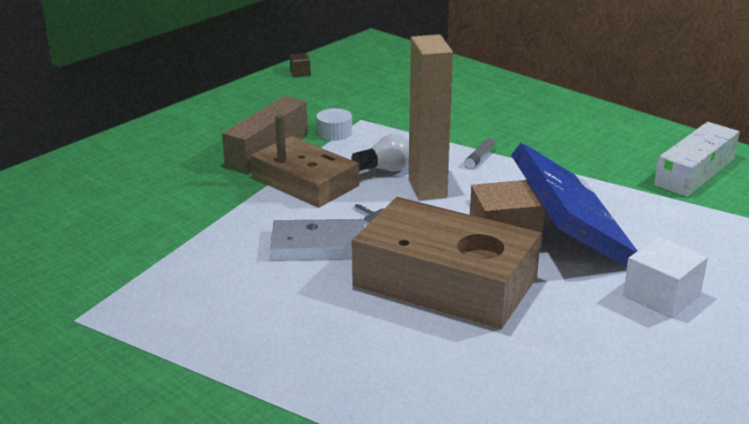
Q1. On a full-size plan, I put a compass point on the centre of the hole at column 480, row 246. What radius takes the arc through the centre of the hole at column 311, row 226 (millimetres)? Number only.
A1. 139

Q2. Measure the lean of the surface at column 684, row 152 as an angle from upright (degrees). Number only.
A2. 90

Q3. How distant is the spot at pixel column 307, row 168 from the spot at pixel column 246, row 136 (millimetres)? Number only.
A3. 64

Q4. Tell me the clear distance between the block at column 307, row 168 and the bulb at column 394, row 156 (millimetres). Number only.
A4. 4

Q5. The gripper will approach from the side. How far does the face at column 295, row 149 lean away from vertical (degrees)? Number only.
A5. 90

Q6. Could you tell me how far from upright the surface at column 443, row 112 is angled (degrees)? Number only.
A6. 0

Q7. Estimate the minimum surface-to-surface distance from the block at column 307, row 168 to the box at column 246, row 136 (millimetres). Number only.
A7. 7

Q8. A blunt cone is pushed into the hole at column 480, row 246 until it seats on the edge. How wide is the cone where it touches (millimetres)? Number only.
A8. 32

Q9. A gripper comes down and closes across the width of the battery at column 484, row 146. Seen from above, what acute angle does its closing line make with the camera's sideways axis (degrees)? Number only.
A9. 29

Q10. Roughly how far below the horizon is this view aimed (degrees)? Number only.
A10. 30

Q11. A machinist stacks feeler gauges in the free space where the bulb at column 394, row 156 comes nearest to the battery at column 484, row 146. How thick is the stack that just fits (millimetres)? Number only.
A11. 46

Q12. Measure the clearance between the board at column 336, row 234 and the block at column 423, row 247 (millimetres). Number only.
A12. 8

